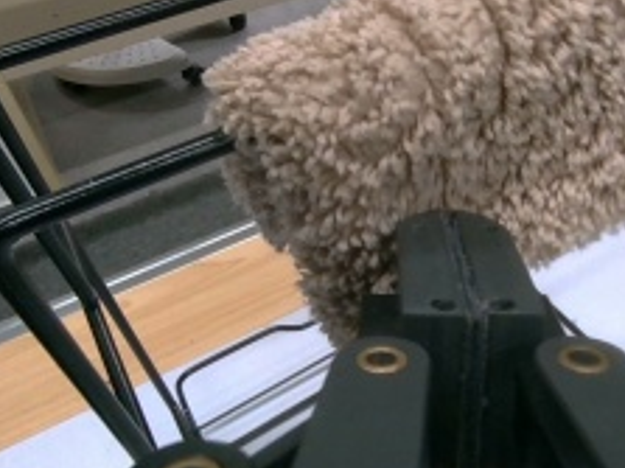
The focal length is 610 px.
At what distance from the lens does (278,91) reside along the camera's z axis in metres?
0.098

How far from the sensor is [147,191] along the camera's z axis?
4.852 feet

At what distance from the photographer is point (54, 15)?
3.977 ft

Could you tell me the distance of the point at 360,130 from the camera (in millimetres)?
94

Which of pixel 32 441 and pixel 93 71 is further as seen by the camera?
pixel 93 71

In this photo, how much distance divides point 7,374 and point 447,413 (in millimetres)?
407

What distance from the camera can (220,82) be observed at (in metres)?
0.103

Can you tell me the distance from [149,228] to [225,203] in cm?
17.3

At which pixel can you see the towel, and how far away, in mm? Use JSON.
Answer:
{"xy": [491, 102], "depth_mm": 98}

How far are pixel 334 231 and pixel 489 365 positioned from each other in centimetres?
3.4

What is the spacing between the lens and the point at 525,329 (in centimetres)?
7.4

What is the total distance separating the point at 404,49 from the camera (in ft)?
0.314

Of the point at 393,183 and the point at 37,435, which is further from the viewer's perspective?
the point at 37,435

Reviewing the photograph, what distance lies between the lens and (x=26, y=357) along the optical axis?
16.73 inches

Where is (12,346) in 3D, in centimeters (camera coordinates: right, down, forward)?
(-20.0, 7.5, 43.3)

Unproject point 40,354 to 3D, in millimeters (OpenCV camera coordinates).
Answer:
(-178, 80, 424)

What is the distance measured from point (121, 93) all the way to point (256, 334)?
153.7 centimetres

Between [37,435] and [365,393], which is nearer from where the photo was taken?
[365,393]
